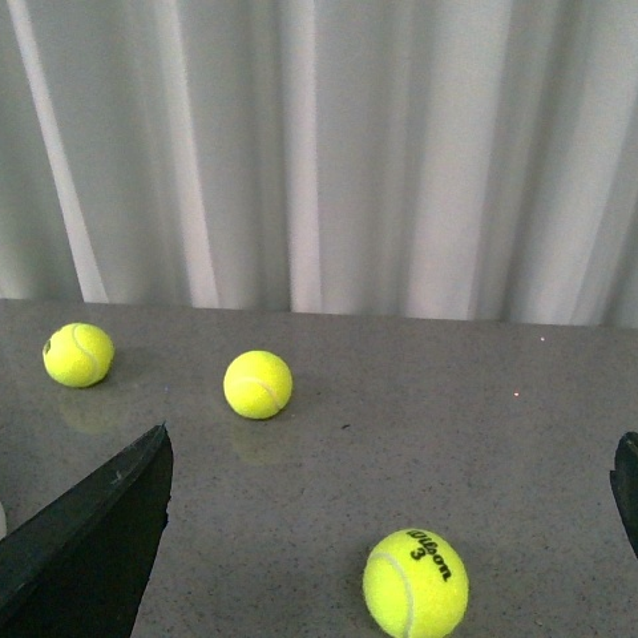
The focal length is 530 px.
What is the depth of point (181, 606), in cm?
36.4
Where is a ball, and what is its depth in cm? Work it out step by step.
Pixel: (415, 577)
Edges: (363, 583), (468, 583)
Size in pixels = 468 - 363 = 105 px
Actual size ≈ 6.6 cm
Depth = focal length · actual size / size in pixels = 530 · 6.6 / 105 = 33.3 cm
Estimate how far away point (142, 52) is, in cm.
58.9
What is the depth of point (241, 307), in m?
0.746
